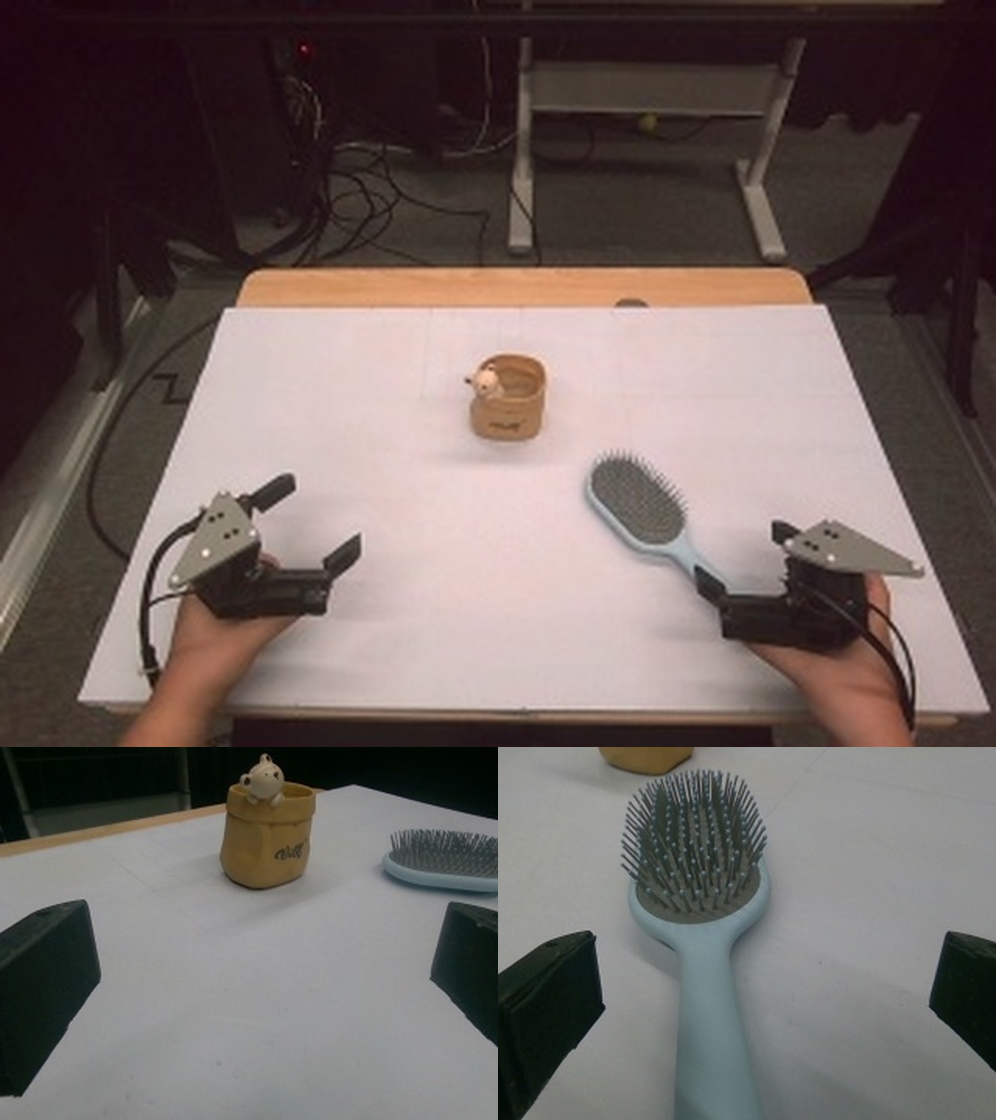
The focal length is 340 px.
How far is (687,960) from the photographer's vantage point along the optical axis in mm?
137

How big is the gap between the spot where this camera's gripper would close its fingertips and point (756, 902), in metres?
0.049

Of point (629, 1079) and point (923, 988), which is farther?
point (923, 988)

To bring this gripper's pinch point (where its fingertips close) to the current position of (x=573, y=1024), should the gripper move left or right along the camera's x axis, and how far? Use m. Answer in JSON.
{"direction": "left", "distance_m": 0.044}

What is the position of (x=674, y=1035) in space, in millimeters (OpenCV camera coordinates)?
(-30, 42, 137)

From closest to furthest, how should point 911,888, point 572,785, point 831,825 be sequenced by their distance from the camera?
point 911,888 → point 831,825 → point 572,785

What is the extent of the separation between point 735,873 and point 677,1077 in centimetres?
9.0

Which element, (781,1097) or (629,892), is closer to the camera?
(781,1097)

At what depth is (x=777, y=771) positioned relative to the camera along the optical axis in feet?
0.929

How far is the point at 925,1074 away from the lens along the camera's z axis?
0.410 ft

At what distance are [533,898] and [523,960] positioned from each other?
5.74 inches

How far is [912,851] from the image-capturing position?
20.8cm

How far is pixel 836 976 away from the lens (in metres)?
0.153

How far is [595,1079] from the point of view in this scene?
12.6cm

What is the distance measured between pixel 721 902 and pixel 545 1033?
0.317 feet

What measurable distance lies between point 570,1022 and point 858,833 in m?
0.205

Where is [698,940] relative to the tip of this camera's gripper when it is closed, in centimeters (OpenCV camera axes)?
(-2.6, -0.5, 3.0)

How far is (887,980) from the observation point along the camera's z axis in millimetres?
151

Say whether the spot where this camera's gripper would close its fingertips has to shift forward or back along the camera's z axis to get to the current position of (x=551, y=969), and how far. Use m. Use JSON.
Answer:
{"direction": "back", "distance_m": 0.045}

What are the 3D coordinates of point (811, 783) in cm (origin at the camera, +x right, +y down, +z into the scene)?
(5.1, -11.8, 26.7)

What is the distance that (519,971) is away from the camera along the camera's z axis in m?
0.067

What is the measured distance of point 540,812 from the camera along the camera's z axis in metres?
0.254

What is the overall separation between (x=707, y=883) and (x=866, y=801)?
15.7 cm

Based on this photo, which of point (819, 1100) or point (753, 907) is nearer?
point (819, 1100)

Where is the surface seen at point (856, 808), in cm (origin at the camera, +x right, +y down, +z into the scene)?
(7.8, -8.9, 24.1)

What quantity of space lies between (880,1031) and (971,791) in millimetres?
213

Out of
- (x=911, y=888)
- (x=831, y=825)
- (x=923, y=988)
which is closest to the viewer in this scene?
(x=923, y=988)
